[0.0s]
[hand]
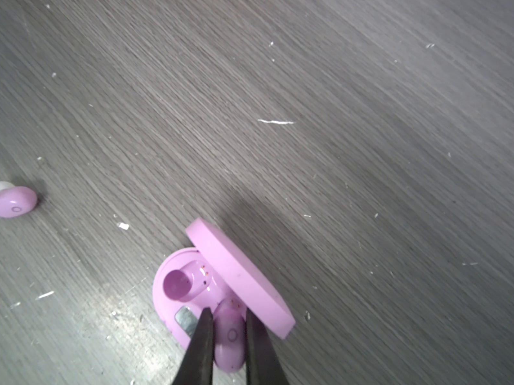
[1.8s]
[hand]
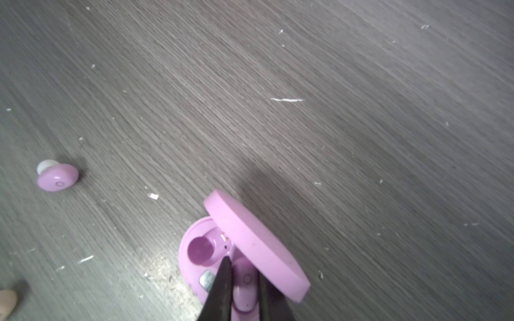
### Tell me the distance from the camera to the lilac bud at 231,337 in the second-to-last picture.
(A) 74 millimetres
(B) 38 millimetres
(A) 74 millimetres

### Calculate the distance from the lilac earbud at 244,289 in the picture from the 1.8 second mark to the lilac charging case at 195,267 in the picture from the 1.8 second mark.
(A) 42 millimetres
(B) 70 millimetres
(A) 42 millimetres

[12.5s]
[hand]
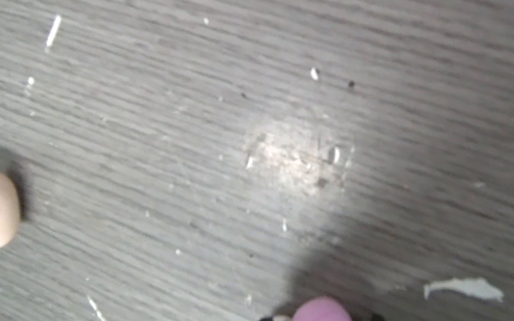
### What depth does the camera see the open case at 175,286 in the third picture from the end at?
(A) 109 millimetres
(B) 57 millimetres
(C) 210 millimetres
(A) 109 millimetres

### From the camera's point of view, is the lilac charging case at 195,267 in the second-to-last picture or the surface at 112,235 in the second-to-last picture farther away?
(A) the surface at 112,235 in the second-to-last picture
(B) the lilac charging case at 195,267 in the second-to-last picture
(A) the surface at 112,235 in the second-to-last picture

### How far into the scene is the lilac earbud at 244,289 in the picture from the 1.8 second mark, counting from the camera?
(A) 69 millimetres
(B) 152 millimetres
(A) 69 millimetres

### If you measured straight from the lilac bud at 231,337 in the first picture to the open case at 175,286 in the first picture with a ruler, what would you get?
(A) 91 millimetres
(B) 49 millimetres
(B) 49 millimetres

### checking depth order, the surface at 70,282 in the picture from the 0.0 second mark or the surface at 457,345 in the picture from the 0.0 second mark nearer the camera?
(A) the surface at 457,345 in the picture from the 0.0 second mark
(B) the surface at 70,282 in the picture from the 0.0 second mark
(B) the surface at 70,282 in the picture from the 0.0 second mark

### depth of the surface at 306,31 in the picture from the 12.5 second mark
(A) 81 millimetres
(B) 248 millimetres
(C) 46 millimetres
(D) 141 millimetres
(A) 81 millimetres

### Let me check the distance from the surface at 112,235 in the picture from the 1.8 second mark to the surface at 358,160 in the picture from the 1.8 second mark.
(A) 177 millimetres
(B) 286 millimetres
(A) 177 millimetres

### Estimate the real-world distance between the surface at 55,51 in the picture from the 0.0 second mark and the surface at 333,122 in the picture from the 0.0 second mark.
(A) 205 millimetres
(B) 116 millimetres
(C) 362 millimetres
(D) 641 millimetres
(A) 205 millimetres

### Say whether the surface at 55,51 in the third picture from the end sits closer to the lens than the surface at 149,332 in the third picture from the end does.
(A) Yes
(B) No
(B) No

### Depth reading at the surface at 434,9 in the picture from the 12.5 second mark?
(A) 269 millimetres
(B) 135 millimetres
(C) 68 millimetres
(C) 68 millimetres

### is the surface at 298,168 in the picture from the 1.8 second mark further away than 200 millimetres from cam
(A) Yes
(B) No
(B) No

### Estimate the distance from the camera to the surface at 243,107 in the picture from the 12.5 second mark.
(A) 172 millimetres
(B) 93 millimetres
(B) 93 millimetres

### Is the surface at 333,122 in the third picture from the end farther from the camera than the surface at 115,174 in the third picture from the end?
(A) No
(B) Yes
(B) Yes

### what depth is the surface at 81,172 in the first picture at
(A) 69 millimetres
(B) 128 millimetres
(B) 128 millimetres

